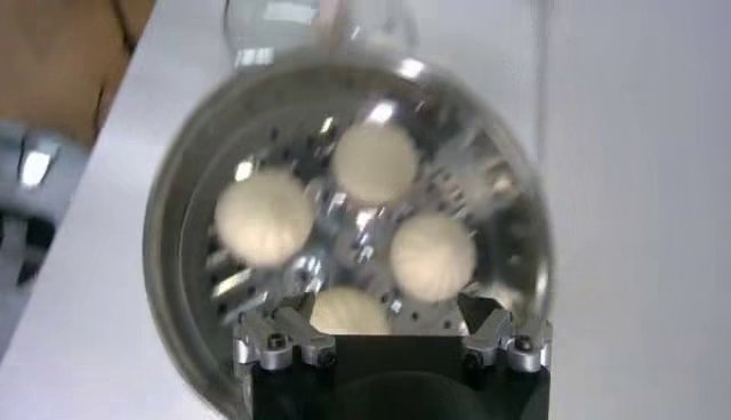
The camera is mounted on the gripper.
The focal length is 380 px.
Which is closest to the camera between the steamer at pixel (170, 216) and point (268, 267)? steamer at pixel (170, 216)
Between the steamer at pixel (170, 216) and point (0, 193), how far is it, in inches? 35.0
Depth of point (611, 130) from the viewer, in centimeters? 60.8
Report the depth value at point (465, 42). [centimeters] 60.5
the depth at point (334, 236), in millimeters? 323
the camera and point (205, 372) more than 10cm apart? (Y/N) Y
